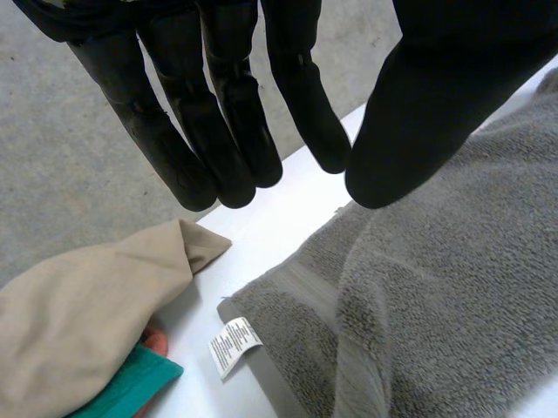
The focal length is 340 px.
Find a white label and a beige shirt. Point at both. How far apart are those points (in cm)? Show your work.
White label: pixel (233, 344), depth: about 29.6 cm
Beige shirt: pixel (78, 313), depth: about 28.4 cm
Gap in the image plane: about 13.1 cm
Depth gap = 29.6 - 28.4 = 1.2 cm
Total distance = sqrt(gap in the image plane^2 + depth gap^2) = sqrt(13.1^2 + 1.2^2) = 13.2 cm
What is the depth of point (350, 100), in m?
0.803
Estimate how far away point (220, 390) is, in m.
0.271
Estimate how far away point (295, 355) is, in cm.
25.9
